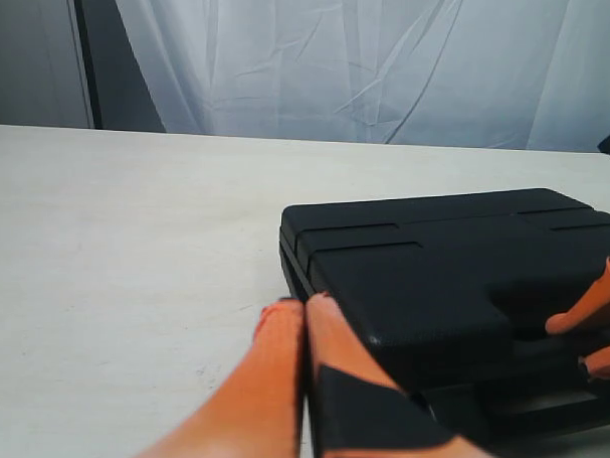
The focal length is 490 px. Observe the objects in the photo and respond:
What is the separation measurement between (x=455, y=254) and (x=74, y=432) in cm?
25.0

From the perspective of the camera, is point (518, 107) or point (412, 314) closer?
point (412, 314)

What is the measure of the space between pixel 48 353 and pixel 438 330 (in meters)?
0.262

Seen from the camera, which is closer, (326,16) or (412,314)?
(412,314)

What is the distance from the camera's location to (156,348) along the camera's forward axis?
353 mm

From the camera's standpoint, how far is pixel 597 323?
272 mm

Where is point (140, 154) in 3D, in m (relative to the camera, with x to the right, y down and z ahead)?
(-0.203, -0.092, 0.607)

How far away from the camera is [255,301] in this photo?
1.306 ft

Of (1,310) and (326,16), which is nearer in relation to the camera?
(1,310)

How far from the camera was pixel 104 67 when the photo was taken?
2.314 ft

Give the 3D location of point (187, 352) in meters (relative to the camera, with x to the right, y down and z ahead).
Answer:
(-0.082, 0.086, 0.351)

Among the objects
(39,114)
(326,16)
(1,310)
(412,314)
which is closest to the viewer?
(412,314)

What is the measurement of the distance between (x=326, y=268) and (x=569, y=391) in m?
0.148

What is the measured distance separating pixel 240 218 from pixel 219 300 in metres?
0.122

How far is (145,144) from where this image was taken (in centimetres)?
63.3

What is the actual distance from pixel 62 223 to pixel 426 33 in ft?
1.677

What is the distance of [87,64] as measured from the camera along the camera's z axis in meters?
0.707

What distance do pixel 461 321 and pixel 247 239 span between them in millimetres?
260

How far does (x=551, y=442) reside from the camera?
1.026ft

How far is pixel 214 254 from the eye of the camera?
44.8 cm

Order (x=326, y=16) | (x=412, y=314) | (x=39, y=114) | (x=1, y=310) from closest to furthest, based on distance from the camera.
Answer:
(x=412, y=314) → (x=1, y=310) → (x=326, y=16) → (x=39, y=114)

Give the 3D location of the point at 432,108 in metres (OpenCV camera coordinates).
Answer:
(0.187, -0.177, 0.721)

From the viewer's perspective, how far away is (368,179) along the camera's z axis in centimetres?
59.7
